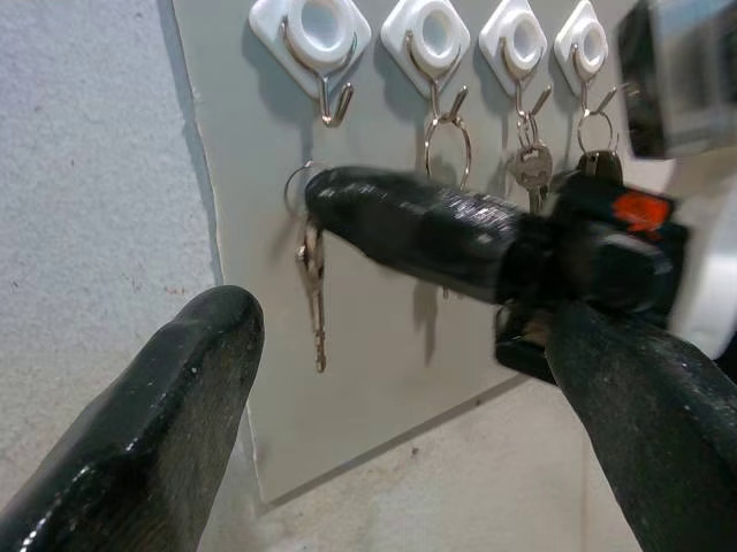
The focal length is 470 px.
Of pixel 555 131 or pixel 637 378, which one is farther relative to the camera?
pixel 555 131

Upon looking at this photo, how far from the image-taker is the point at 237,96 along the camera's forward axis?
0.180 meters

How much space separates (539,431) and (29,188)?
0.348m

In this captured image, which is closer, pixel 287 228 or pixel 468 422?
pixel 287 228

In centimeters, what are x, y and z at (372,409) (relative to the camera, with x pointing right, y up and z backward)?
(0.0, -7.2, -25.5)

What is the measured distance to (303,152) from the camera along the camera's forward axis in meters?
0.199

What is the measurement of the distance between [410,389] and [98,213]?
180mm

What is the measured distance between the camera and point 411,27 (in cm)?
20.9

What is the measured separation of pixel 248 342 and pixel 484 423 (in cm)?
26.1

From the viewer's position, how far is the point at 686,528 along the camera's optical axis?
0.202ft

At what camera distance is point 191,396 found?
0.064m

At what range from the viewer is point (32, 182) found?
0.501 ft

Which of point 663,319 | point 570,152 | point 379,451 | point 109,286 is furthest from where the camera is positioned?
point 570,152

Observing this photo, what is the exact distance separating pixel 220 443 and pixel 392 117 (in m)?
0.177

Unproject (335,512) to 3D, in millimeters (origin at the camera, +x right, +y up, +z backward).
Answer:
(-20, -128, -255)

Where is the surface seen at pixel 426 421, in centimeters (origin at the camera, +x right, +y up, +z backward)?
(3.2, -8.7, -28.3)

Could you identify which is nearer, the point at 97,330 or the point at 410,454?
the point at 97,330

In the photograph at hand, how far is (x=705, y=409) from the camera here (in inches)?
2.44

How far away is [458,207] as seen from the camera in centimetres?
12.1

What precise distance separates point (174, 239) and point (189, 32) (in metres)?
0.075

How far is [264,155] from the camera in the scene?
0.625ft

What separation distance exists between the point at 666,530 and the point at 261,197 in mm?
170

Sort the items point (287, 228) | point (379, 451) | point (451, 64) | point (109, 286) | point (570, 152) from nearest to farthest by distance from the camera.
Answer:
point (109, 286) < point (287, 228) < point (451, 64) < point (379, 451) < point (570, 152)
